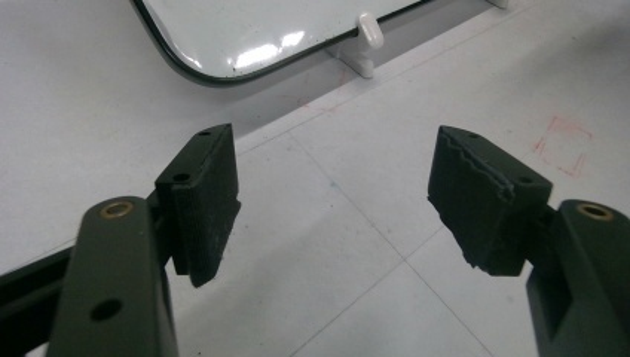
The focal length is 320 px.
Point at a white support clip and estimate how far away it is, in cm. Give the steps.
Position in the image: (351, 49)
Edges: (348, 65), (376, 24)
Apparent size = √((376 − 348)² + (65 − 24)²) = 50 px
Physical size ≈ 3.3 cm
Depth = focal length × physical size ÷ apparent size = 320 × 3.3 ÷ 50 = 21.1 cm
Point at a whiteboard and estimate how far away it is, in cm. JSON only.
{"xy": [226, 40], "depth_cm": 15.7}
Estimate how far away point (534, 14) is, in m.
0.282
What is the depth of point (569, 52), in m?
0.254
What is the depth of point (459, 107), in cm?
20.8
